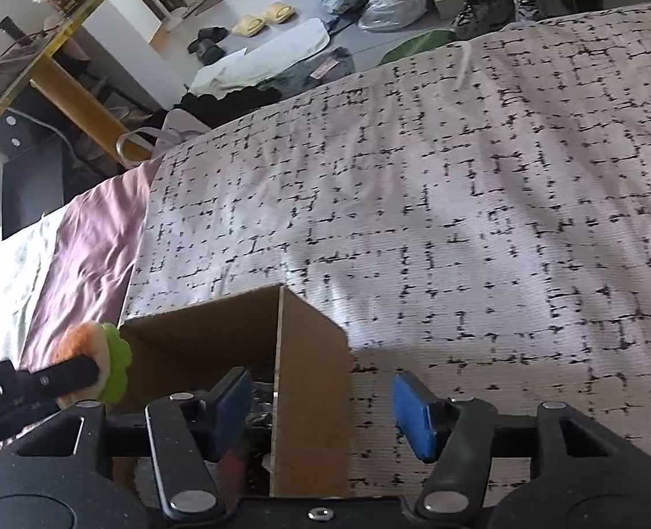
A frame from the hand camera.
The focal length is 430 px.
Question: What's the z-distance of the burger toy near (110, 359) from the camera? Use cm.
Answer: 21.4 cm

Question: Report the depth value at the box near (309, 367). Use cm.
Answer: 23.9 cm

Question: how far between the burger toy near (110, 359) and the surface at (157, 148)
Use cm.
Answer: 90.6 cm

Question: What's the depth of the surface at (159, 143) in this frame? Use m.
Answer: 0.998 m

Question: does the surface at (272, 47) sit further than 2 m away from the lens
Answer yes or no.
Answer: No

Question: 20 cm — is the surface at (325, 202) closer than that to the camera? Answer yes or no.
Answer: No

